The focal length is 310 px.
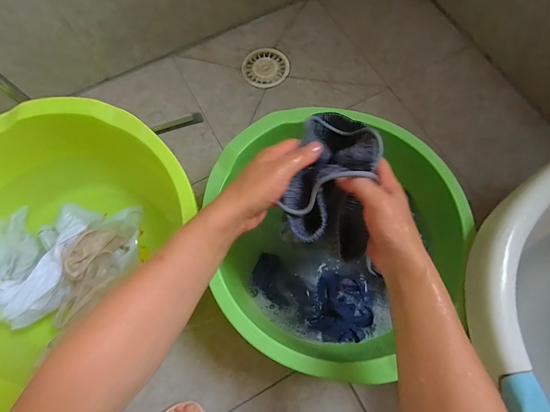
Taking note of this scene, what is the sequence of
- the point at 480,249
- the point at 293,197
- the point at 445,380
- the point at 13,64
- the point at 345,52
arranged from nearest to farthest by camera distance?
1. the point at 445,380
2. the point at 293,197
3. the point at 480,249
4. the point at 13,64
5. the point at 345,52

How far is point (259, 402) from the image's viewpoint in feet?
1.699

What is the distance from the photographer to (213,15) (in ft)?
2.277

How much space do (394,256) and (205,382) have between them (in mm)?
418

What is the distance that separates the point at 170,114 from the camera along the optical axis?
71.8cm

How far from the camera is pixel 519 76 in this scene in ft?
2.155

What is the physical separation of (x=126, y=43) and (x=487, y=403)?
0.819 m

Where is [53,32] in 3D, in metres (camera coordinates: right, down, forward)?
(-0.413, -0.323, 0.580)

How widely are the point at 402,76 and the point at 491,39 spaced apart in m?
0.216

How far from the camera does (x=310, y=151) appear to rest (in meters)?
0.310

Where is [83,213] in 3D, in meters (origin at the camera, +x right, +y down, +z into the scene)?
(-0.324, 0.012, 0.527)

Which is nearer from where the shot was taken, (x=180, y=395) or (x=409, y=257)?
(x=409, y=257)

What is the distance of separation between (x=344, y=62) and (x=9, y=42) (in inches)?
25.61

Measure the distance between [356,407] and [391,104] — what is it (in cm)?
59.0

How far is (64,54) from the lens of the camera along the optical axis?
63.2cm

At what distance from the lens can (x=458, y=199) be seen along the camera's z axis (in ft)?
1.449

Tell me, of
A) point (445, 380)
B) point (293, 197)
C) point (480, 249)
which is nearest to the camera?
point (445, 380)

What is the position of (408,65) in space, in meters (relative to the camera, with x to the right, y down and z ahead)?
(0.304, -0.320, 0.710)

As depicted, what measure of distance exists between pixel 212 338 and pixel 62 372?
1.110 feet

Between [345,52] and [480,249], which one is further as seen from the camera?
[345,52]

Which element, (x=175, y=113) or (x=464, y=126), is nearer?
(x=464, y=126)

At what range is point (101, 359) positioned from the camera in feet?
0.777

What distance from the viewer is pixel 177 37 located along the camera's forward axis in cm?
69.3
